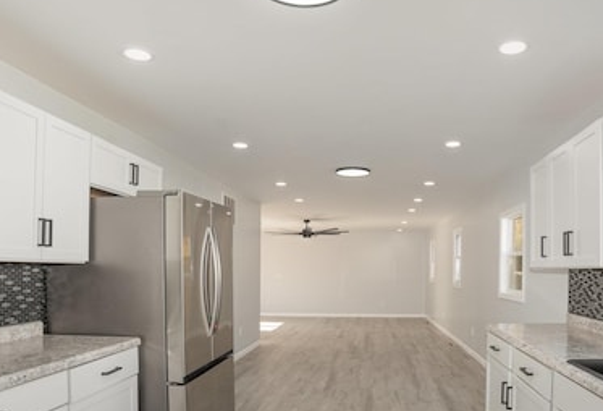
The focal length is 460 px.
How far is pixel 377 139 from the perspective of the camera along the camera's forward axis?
409 cm

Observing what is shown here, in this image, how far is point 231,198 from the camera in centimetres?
682

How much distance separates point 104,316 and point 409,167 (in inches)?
136

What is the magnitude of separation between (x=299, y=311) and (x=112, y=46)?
432 inches

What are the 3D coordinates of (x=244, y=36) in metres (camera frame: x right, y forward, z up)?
(-0.26, 2.44, 0.83)

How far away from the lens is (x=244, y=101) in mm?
3324

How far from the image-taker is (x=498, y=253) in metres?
5.71

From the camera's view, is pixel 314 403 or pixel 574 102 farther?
pixel 314 403

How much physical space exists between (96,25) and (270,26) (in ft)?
2.71

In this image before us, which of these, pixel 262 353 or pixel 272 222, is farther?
pixel 272 222

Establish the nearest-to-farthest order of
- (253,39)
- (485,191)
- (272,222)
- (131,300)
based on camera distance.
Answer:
1. (253,39)
2. (131,300)
3. (485,191)
4. (272,222)

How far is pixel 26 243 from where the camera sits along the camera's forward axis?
8.19 ft

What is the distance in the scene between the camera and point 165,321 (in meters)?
2.85

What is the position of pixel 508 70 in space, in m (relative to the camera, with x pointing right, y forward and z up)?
(1.21, 2.61, 0.78)

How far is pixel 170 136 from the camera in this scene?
4.30 meters

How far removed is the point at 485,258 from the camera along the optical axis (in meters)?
6.41

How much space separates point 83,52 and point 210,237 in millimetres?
1293

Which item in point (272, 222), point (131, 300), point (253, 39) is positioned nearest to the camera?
point (253, 39)

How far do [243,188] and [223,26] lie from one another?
4.52 metres

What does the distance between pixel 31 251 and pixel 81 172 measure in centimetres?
61

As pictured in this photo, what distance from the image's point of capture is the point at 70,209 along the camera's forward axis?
283 cm

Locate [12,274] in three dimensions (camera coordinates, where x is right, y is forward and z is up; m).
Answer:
(-1.67, 2.91, -0.42)

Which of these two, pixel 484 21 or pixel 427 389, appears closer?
pixel 484 21
